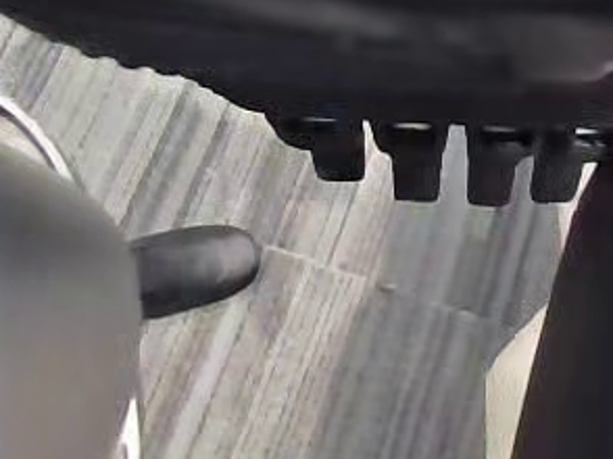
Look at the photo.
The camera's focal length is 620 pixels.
Q: Looking at this photo, what's the depth of the striped carpet at <305, 391> in inches?
A: 23.2 inches.
Q: Distance from the spot at pixel <320, 34> to the striped carpet at <305, 391> in inches?
A: 22.0 inches.
Q: Measure the straight-line distance from the spot at pixel <3, 435> to the spot at pixel <190, 374>. Measure in inches.
A: 20.4 inches.
Q: Of the two, the spot at pixel <190, 374> and the spot at pixel <3, 435>, which is closest to the camera?
A: The spot at pixel <3, 435>.
Q: Could you estimate how far the spot at pixel <155, 174> is from the camera in inches?
A: 24.3 inches.
Q: How far away from the viewer does the spot at pixel <259, 270> sit in inches?
A: 23.9 inches.
